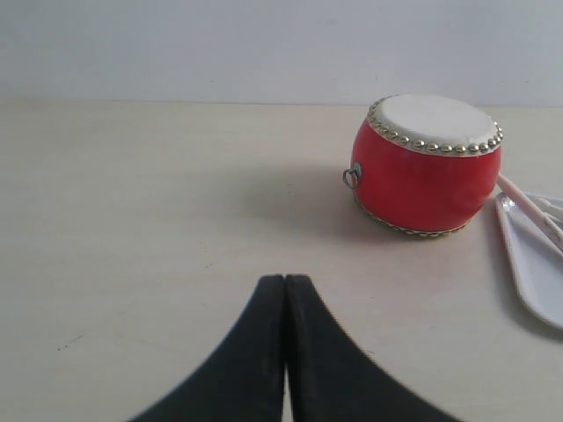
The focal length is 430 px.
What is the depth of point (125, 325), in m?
0.32
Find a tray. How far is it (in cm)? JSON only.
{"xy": [537, 259], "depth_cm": 40.7}
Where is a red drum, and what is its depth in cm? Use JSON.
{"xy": [423, 173], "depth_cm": 37.8}
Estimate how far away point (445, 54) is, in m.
0.67
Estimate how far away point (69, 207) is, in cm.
43.7
